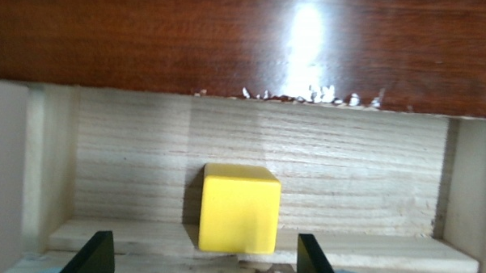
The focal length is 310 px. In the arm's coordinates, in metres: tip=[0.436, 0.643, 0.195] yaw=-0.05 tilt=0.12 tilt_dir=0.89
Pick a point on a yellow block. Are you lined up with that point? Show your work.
Yellow block: at (240, 209)
Going straight down, the gripper lands at: (207, 219)
Error right in the picture: about 0.022 m
Error up in the picture: about 0.006 m
Picture right, in the arm's axes = (cos(yaw), sin(yaw)) = (cos(-0.05), sin(-0.05)) = (0.999, -0.050)
Picture up, in the arm's axes = (-sin(yaw), cos(yaw)) = (0.050, 0.999)
Move = error right * picture right + error up * picture up = 0.022 * (0.999, -0.050) + 0.006 * (0.050, 0.999) = (0.022, 0.005) m
Target = tip + move = (0.436, 0.643) + (0.022, 0.005) = (0.458, 0.648) m
Distance to move = sqrt(0.022^2 + 0.005^2) = 0.023 m
Lined up (within 0.02 m)? 0.023 >= 0.02, so no
